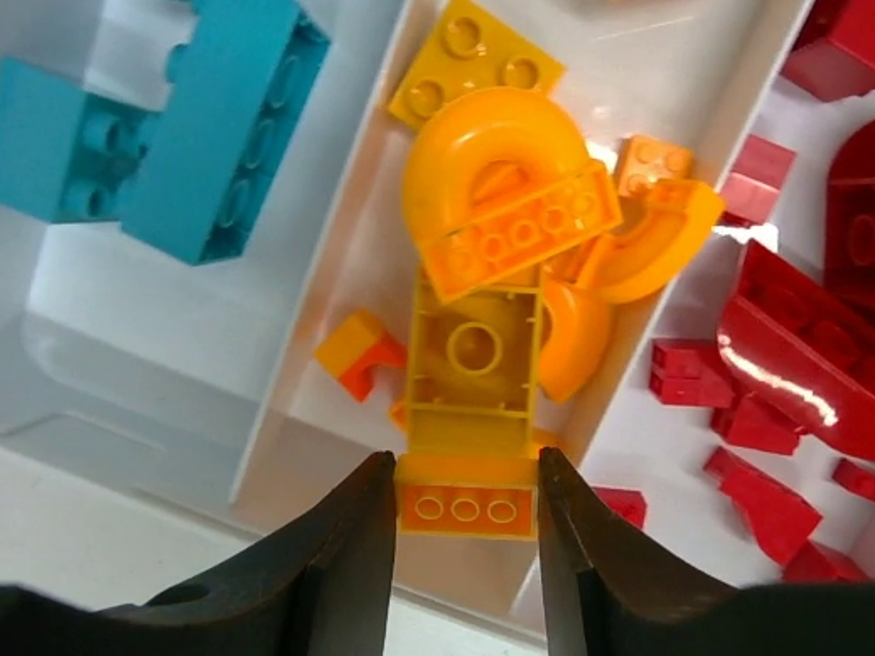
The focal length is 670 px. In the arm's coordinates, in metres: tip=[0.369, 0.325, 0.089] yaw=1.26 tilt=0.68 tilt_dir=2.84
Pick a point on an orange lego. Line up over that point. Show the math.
Orange lego: pixel (464, 510)
Spot straight below the gripper: (468, 465)
Error right in the image ≈ -0.001 m
Error up in the image ≈ -0.009 m
Image right, in the arm's axes = (cos(yaw), sin(yaw)) = (cos(1.26), sin(1.26)) = (0.306, 0.952)
Image up, in the arm's axes = (-sin(yaw), cos(yaw)) = (-0.952, 0.306)
Move = error right × image right + error up × image up = -0.001 × (0.306, 0.952) + (-0.009) × (-0.952, 0.306) = (0.008, -0.004) m
Target = tip + move = (0.369, 0.325) + (0.008, -0.004) = (0.377, 0.321) m
Length of the move = √(0.008² + (-0.004)²) = 0.009 m
Lined up before the move (within 0.02 m)? 0.009 < 0.02, so yes
